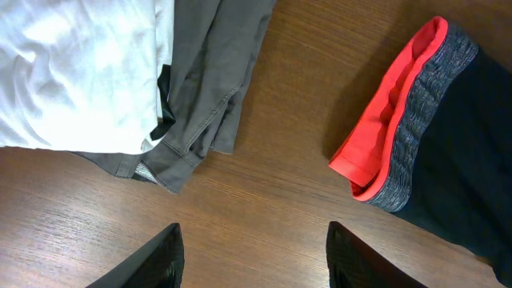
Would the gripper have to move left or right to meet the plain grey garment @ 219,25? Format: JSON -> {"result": "left"}
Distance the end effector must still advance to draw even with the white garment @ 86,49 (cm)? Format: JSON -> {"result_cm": 14.4}
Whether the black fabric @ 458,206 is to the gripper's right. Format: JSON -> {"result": true}
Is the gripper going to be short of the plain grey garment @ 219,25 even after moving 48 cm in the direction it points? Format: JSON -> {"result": false}
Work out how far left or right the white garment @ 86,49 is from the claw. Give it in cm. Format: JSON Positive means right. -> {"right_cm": -13.4}
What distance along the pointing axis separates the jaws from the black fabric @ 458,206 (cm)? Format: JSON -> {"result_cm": 15.1}
